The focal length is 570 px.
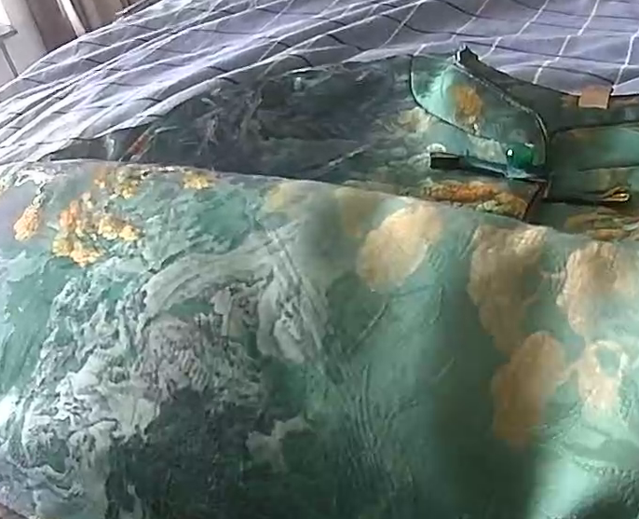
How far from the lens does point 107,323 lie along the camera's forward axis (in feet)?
0.510

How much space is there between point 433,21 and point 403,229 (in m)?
0.398

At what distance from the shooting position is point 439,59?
0.924 ft

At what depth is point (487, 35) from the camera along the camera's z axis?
43.3 cm

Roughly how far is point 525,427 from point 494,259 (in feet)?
0.135

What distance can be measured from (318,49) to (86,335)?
35.1cm

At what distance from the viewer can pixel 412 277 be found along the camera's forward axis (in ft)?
0.445

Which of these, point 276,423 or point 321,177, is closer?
point 276,423

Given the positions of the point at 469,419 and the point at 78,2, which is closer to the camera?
the point at 469,419

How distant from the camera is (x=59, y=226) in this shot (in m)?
0.206

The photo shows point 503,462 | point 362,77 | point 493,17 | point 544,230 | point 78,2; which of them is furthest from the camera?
point 78,2

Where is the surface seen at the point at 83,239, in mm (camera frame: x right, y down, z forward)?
(-83, -11, 192)

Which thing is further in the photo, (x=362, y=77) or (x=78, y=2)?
(x=78, y=2)

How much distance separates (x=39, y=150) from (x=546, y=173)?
1.296ft

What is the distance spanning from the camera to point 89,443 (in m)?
0.131

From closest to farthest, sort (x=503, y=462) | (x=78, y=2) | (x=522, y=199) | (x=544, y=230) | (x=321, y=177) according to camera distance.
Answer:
(x=503, y=462)
(x=544, y=230)
(x=522, y=199)
(x=321, y=177)
(x=78, y=2)

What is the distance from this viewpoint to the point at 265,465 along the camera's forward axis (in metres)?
0.120

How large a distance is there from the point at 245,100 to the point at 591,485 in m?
0.226

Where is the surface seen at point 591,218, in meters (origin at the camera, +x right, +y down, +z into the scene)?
(0.092, -0.018, 0.182)

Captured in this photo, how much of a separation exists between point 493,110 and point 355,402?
0.139 m

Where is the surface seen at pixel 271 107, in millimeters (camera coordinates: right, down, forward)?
(-23, -71, 259)

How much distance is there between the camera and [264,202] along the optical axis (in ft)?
0.561

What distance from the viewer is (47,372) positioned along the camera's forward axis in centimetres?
15.4
